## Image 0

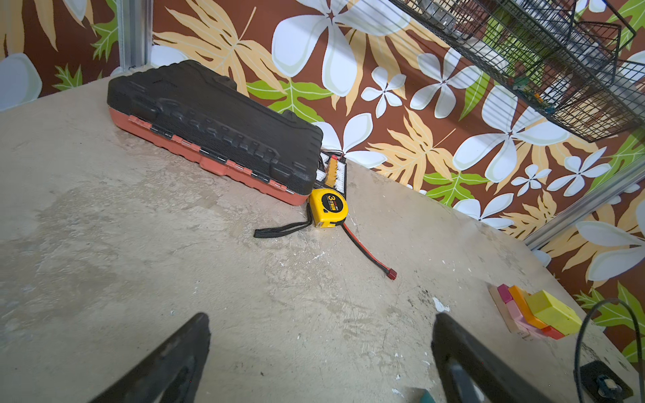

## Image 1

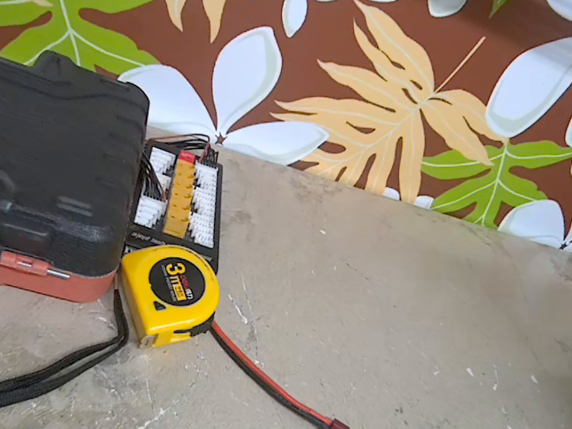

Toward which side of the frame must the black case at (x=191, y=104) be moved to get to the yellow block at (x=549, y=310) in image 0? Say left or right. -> Right.
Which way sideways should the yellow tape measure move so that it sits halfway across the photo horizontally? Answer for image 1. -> Right.
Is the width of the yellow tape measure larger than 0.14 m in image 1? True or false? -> False.
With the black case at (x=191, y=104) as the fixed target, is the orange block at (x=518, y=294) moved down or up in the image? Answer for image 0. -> Up.
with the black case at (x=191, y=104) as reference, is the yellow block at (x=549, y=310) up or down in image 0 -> Down.
